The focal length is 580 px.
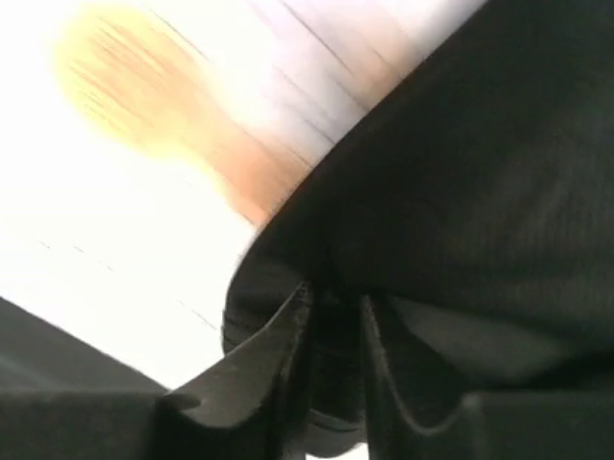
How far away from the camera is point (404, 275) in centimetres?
13.0

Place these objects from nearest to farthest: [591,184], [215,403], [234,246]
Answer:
[215,403] < [591,184] < [234,246]

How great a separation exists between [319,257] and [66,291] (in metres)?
0.10

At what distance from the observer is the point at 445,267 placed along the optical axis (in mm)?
125

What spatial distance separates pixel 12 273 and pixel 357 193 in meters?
0.12

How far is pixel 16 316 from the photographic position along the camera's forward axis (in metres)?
0.21

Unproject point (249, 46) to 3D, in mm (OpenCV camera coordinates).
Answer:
(-11, -34, 107)

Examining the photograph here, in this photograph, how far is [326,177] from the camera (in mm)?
123

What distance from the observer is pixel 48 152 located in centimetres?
14.1

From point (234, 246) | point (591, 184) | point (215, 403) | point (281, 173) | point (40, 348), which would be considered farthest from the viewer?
point (40, 348)

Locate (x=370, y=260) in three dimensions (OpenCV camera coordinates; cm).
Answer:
(1.5, 0.7, 13.1)

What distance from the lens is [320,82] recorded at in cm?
10.8

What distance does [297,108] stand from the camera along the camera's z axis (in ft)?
0.38

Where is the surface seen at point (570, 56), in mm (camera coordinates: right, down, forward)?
(44, -29, 91)

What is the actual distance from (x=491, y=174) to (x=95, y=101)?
0.279 ft

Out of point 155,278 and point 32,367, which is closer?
point 155,278

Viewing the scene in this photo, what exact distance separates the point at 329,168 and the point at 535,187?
0.04 meters

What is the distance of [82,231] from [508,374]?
11.9cm

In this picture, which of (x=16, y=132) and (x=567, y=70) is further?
(x=16, y=132)

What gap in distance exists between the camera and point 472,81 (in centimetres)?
9.8

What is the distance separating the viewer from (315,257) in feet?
0.45

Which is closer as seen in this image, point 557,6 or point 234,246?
point 557,6

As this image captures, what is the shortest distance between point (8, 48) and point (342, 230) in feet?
0.26
